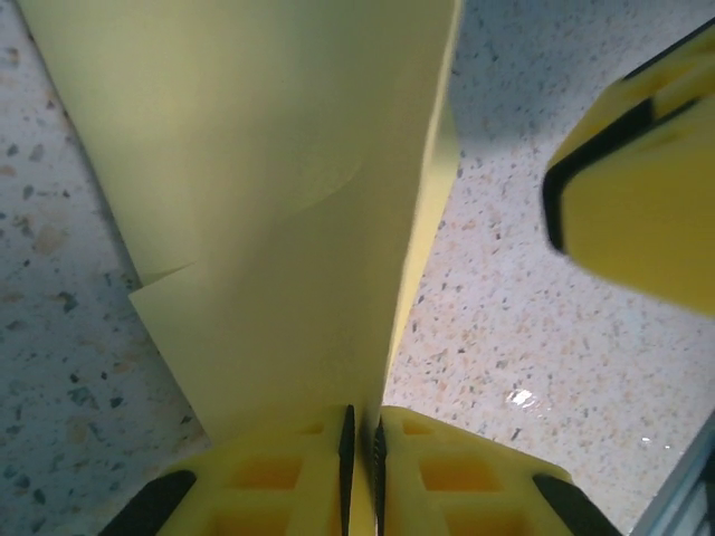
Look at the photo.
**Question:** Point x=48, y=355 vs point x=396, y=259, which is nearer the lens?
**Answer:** point x=48, y=355

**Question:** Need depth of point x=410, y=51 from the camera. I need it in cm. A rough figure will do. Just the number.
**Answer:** 12

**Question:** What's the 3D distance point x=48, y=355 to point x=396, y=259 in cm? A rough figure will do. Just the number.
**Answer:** 8

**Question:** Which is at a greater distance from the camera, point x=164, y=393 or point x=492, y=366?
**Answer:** point x=492, y=366

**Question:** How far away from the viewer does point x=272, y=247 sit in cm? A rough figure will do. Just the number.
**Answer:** 10

